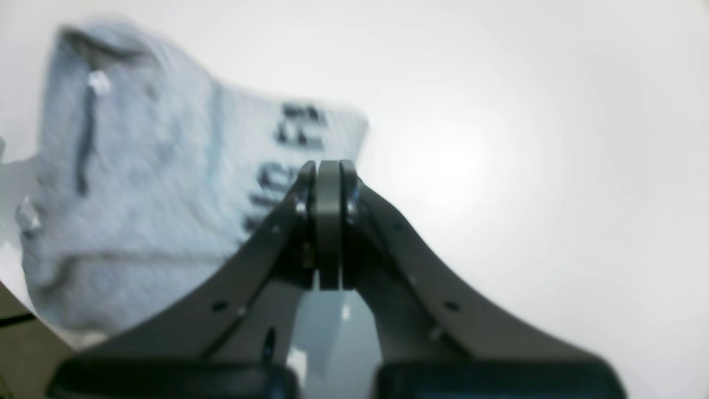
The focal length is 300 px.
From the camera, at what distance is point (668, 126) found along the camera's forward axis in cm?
17.7

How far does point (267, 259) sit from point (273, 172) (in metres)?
0.154

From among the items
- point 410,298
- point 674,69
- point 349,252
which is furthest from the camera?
point 674,69

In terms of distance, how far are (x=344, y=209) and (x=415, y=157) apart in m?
0.125

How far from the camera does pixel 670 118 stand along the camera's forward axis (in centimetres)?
17.7

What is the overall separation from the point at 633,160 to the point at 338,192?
0.194 metres

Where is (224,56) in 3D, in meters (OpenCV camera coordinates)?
(-0.100, -0.110, 0.232)

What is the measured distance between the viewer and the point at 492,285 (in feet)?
0.648

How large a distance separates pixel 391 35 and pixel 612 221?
18.4 centimetres

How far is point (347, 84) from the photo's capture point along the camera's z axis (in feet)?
0.705

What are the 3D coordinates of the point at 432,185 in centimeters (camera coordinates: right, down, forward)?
(5.2, -1.0, 20.4)

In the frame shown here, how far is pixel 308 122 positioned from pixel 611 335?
237mm

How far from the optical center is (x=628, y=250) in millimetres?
182

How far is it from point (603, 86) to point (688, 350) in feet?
0.543

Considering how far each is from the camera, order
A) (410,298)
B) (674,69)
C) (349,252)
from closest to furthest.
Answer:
(410,298) < (349,252) < (674,69)

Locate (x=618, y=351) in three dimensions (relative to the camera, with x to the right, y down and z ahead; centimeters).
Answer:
(16.1, 9.2, 18.3)

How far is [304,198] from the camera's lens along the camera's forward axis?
95 mm

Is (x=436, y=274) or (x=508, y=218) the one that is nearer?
(x=436, y=274)

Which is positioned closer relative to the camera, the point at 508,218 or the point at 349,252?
the point at 349,252

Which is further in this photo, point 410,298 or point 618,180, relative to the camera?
point 618,180

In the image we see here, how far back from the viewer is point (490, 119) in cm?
19.6

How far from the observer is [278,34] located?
0.736ft

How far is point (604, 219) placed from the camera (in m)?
0.184
